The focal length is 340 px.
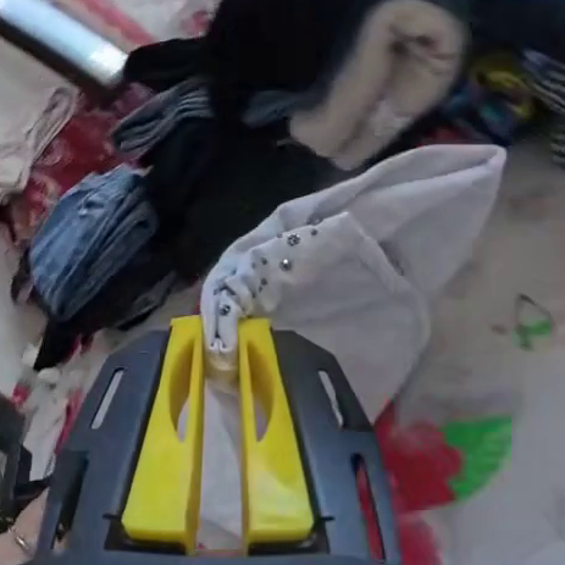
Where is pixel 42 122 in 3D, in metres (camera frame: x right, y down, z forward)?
(-0.904, -0.677, 1.074)

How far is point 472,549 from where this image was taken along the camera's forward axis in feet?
0.696

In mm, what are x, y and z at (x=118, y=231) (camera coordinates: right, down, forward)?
(-337, -115, 665)

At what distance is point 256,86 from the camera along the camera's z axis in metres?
0.425

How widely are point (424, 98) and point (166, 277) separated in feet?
2.105

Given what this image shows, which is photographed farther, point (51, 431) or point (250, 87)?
point (51, 431)

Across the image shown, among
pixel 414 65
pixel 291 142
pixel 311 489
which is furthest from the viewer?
pixel 291 142

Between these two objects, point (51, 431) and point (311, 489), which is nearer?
point (311, 489)

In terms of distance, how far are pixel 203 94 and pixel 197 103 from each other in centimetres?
1.8

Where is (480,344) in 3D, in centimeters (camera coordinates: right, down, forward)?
(20.2, 5.5, 32.2)

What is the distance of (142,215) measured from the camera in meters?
0.668

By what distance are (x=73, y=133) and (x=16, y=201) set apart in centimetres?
37.0

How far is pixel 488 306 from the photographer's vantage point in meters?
0.340

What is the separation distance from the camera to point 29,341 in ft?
3.934

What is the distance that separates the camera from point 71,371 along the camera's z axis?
0.880m

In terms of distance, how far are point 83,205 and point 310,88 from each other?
1.937 feet

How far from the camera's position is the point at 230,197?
2.119ft

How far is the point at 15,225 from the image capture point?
1.095 meters

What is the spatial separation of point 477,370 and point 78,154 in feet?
4.754

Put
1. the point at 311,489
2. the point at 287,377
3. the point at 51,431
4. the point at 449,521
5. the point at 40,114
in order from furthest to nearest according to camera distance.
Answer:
the point at 40,114 > the point at 51,431 > the point at 449,521 > the point at 287,377 > the point at 311,489

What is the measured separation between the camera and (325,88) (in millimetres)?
431

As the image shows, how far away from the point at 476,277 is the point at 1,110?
1.981 m

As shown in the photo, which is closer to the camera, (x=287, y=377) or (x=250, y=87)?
(x=287, y=377)
